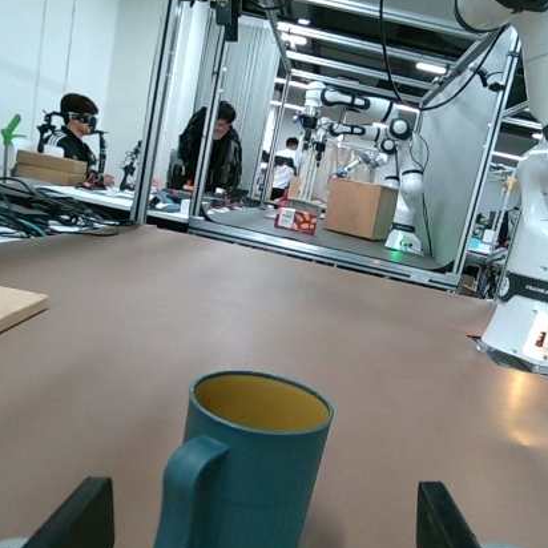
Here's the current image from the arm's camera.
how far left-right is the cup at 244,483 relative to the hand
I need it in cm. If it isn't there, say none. left by 1.7cm
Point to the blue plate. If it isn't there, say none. none
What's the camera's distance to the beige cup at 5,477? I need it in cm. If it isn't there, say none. none
